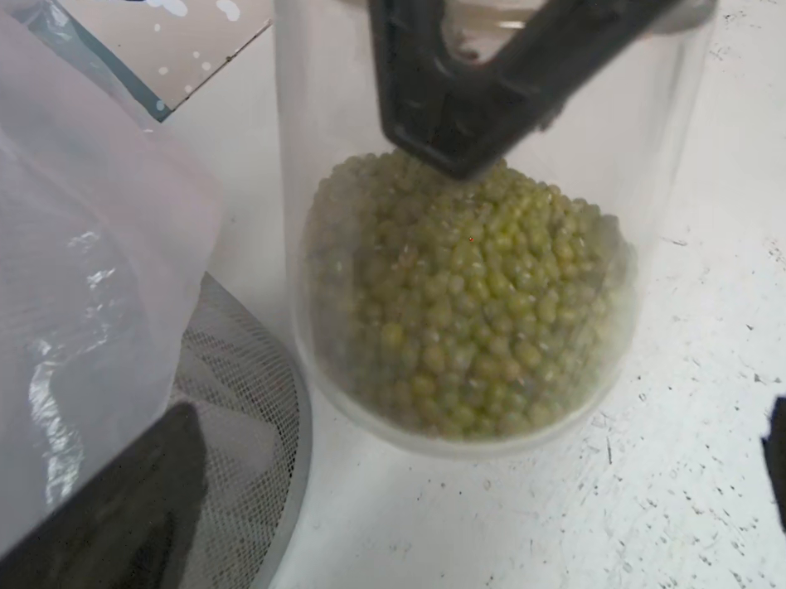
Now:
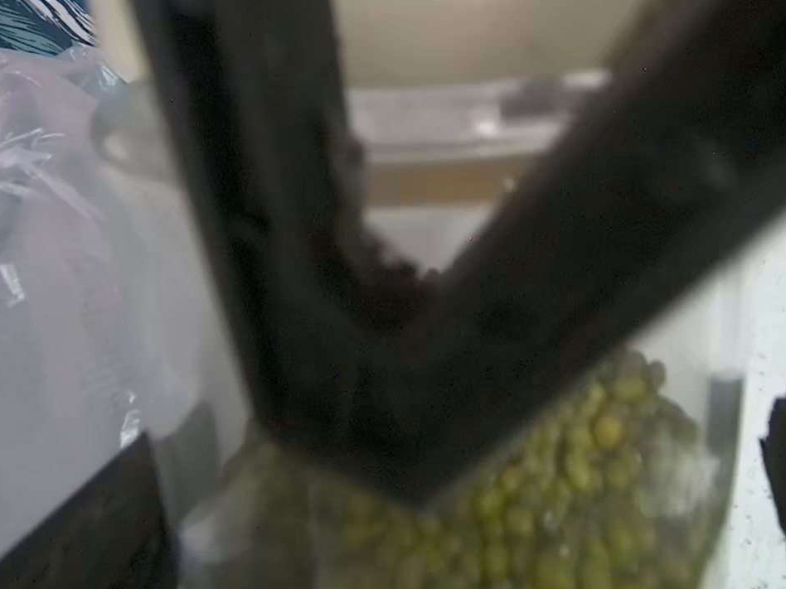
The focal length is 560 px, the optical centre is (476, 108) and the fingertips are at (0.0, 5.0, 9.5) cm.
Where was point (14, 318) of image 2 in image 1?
out of view
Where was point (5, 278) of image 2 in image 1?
out of view
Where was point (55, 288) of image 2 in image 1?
out of view
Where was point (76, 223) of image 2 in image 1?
out of view
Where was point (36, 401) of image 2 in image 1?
out of view
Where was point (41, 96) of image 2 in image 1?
out of view
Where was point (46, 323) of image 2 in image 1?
out of view
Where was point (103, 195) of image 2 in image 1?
[34, 135]
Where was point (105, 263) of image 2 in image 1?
[31, 205]
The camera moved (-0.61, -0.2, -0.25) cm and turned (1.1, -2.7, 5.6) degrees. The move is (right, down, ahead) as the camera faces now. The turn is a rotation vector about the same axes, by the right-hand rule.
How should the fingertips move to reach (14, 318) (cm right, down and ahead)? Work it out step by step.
Match in image 1: out of view, so can't triangulate
Depth: about 14.5 cm
Right of the camera: about -12.0 cm
Down from the camera: about 5.1 cm
Offset = (right, down, depth) - fingertips = (-12.0, 5.1, 14.5) - (0.0, 5.0, 9.5) = (-12.0, 0.1, 5.0) cm
Is that point where the fingertips would close? no
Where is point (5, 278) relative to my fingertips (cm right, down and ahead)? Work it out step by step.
Match in image 1: out of view, so can't triangulate
Depth: about 14.5 cm
Right of the camera: about -12.2 cm
Down from the camera: about 4.2 cm
Offset = (right, down, depth) - fingertips = (-12.2, 4.2, 14.5) - (0.0, 5.0, 9.5) = (-12.2, -0.8, 5.0) cm
Is that point where the fingertips would close? no
